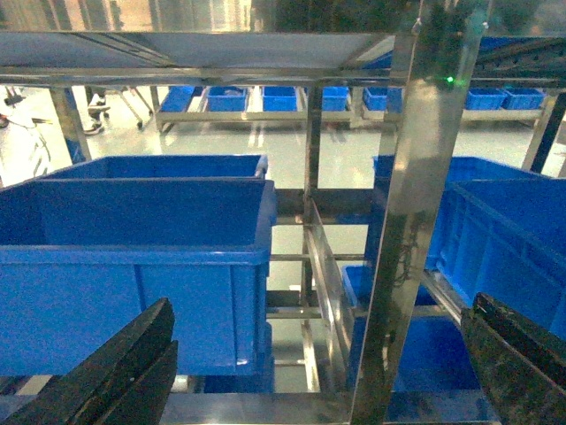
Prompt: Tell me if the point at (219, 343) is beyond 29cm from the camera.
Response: yep

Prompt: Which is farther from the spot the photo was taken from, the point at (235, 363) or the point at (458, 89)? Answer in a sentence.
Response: The point at (235, 363) is the more distant one.

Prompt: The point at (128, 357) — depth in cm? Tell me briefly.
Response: Somewhere near 7.5cm.

